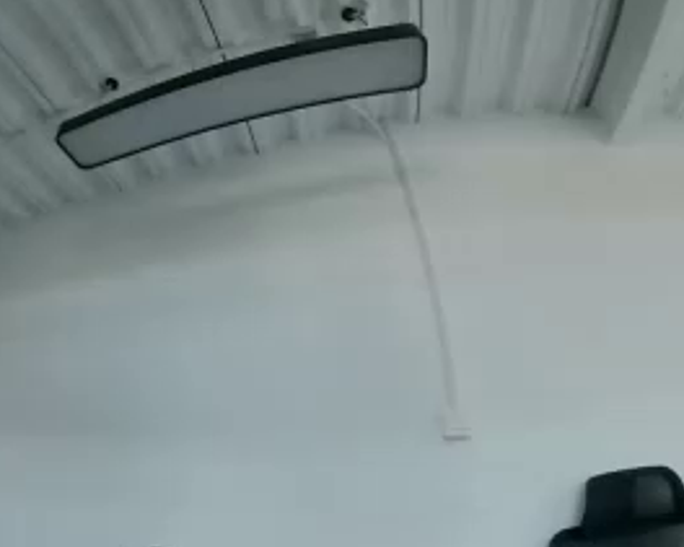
(1) How far does the camera sit from the spot at [128, 307] in feet? Tell me briefly.
Solution: Maybe 5.0 ft.
(2) Is the spot at [281, 42] more in the foreground than the spot at [426, 143]?
Solution: Yes
(3) depth from camera for the spot at [66, 416]
Answer in feet. Tell me briefly.
Solution: 4.1 ft or so.
